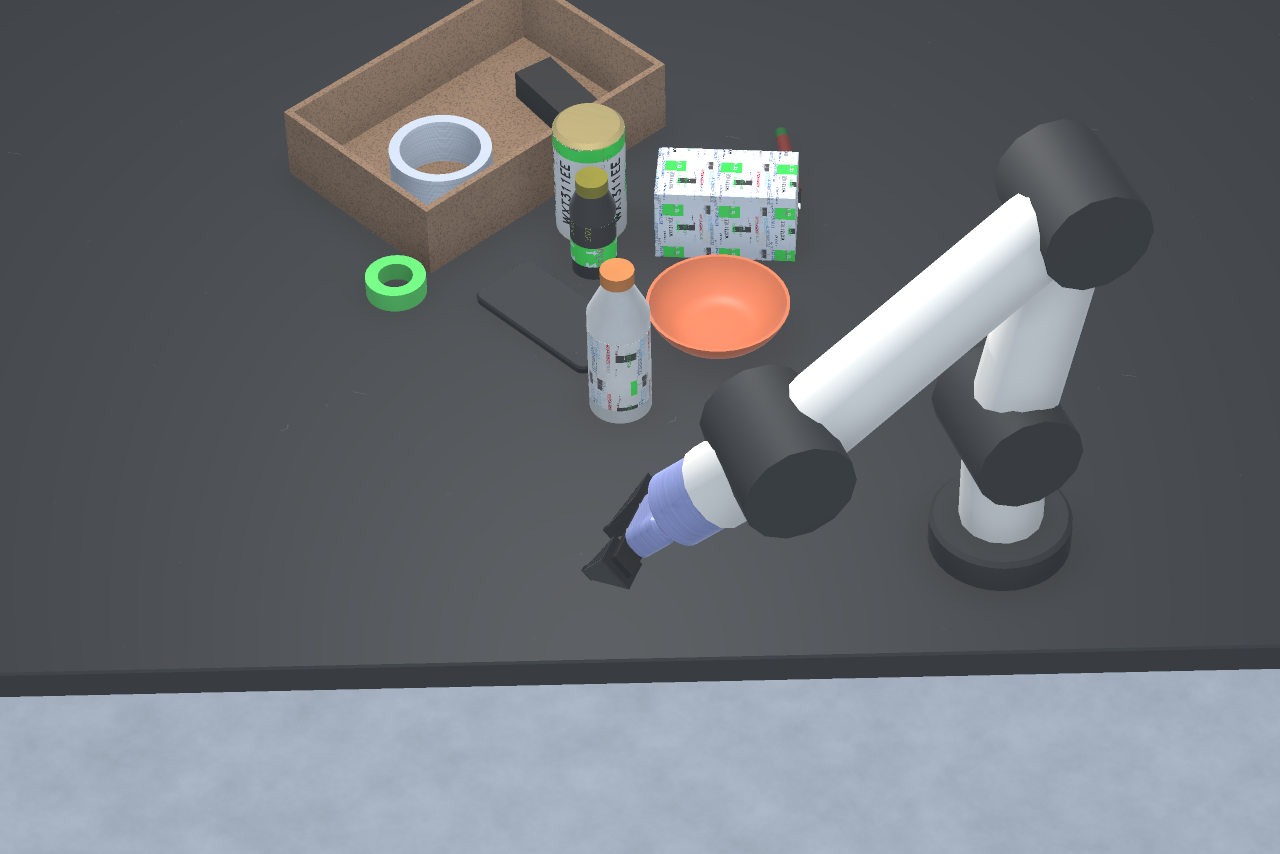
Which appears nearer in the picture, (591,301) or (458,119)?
(591,301)

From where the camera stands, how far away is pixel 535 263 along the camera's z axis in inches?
142.07

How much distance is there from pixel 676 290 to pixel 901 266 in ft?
0.70

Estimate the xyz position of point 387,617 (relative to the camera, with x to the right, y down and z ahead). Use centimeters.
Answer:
(-21.2, 16.0, 330.3)

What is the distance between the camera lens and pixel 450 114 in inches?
148.51

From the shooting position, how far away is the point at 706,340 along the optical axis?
353.6 centimetres

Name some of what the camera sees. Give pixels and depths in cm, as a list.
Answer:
- bottle [592, 223]: 355.5 cm
- bowl [718, 305]: 356.9 cm

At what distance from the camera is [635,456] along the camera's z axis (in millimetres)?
3436

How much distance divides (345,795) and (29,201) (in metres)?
0.73

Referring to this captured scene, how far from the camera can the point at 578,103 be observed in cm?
373.4

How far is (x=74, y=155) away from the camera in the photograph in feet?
12.28

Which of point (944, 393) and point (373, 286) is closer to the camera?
point (944, 393)

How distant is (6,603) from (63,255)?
1.450 feet

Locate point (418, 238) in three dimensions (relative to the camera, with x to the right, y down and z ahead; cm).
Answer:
(-20.2, -17.2, 359.6)

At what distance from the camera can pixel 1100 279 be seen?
3102mm

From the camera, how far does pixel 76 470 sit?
135.26 inches

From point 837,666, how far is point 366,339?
56.9cm
